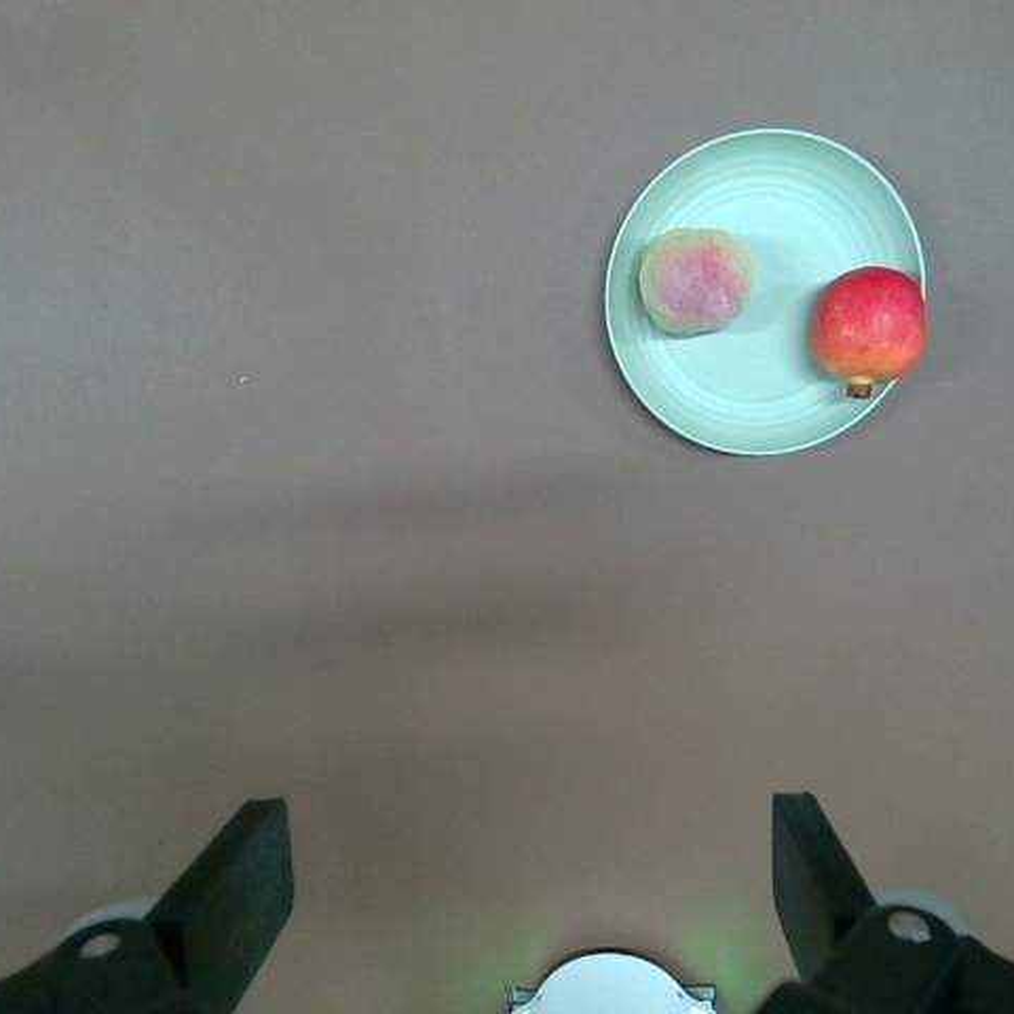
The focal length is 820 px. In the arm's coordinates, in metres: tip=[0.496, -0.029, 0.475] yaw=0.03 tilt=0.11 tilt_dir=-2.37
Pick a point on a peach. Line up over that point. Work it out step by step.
Peach: at (698, 282)
Where the gripper would land: (617, 469)
Error right in the image ~ 0.056 m
Error up in the image ~ 0.133 m
Image right, in the arm's axes = (cos(yaw), sin(yaw)) = (cos(0.03), sin(0.03)) = (1.000, 0.030)
Image up, in the arm's axes = (-sin(yaw), cos(yaw)) = (-0.030, 1.000)
Move = error right * image right + error up * image up = 0.056 * (1.000, 0.030) + 0.133 * (-0.030, 1.000) = (0.052, 0.135) m
Goal = tip + move = (0.496, -0.029) + (0.052, 0.135) = (0.548, 0.106) m
Distance to move = sqrt(0.052**2 + 0.135**2) = 0.145 m
Lined up before moving (within 0.02 m)? 0.145 >= 0.02, so no
